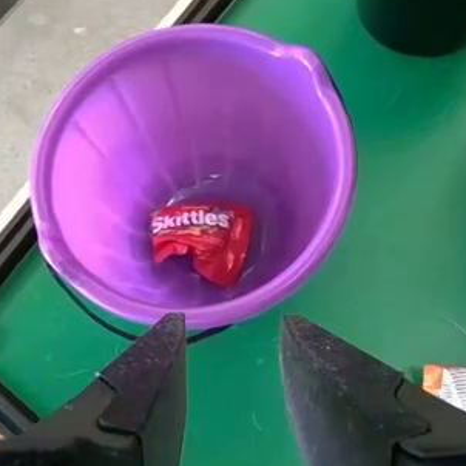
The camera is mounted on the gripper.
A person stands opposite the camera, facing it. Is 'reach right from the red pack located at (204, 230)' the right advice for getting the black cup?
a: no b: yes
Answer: a
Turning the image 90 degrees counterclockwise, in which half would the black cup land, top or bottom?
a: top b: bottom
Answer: a
